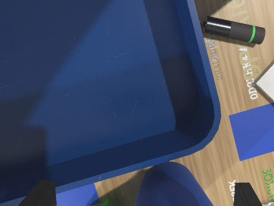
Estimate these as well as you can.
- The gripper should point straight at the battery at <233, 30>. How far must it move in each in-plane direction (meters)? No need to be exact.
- Move the gripper 0.06 m to the right and 0.07 m up.
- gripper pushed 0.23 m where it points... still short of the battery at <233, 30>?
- No
